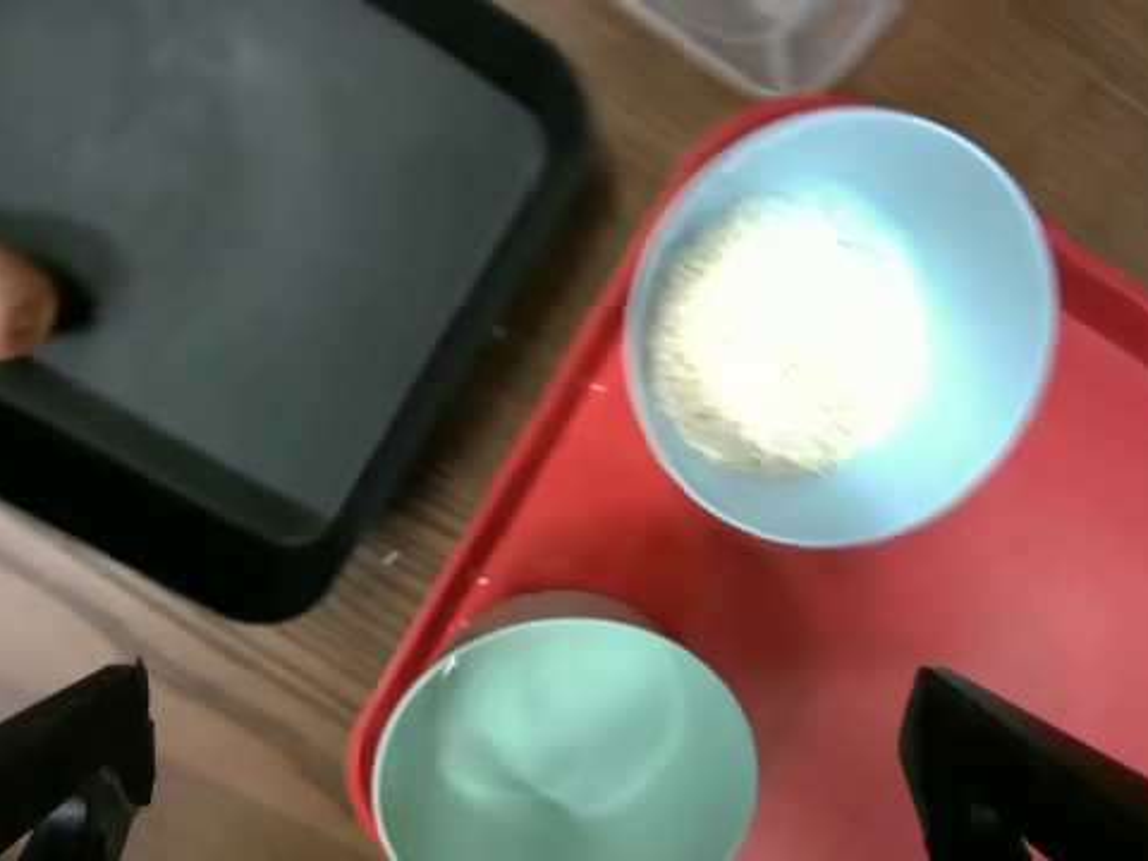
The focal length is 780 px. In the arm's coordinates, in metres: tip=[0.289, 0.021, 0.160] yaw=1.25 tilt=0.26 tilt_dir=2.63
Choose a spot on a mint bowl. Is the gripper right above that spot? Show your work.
Mint bowl: at (568, 742)
Going straight down, the gripper lands at: (504, 434)
Error right in the image ≈ 0.024 m
Error up in the image ≈ -0.116 m
Image right, in the arm's axes = (cos(yaw), sin(yaw)) = (cos(1.25), sin(1.25)) = (0.315, 0.949)
Image up, in the arm's axes = (-sin(yaw), cos(yaw)) = (-0.949, 0.315)
Move = error right × image right + error up × image up = 0.024 × (0.315, 0.949) + (-0.116) × (-0.949, 0.315) = (0.118, -0.014) m
Target = tip + move = (0.289, 0.021) + (0.118, -0.014) = (0.407, 0.007) m
Distance to move = √(0.118² + (-0.014)²) = 0.119 m
Lined up (within 0.02 m)? 0.119 ≥ 0.02, so no
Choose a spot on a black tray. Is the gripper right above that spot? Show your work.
Black tray: at (245, 216)
Going straight down, the gripper lands at: (504, 434)
Error right in the image ≈ -0.081 m
Error up in the image ≈ 0.070 m
Image right, in the arm's axes = (cos(yaw), sin(yaw)) = (cos(1.25), sin(1.25)) = (0.315, 0.949)
Image up, in the arm's axes = (-sin(yaw), cos(yaw)) = (-0.949, 0.315)
Move = error right × image right + error up × image up = -0.081 × (0.315, 0.949) + 0.070 × (-0.949, 0.315) = (-0.092, -0.055) m
Target = tip + move = (0.289, 0.021) + (-0.092, -0.055) = (0.197, -0.034) m
Distance to move = √((-0.092)² + (-0.055)²) = 0.107 m
Lined up (within 0.02 m)? 0.107 ≥ 0.02, so no
